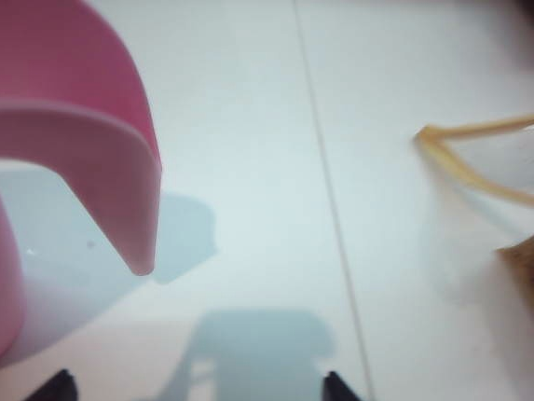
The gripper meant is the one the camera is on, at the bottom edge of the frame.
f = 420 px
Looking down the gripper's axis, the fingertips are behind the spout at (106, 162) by 54 mm.
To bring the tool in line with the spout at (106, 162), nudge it left.
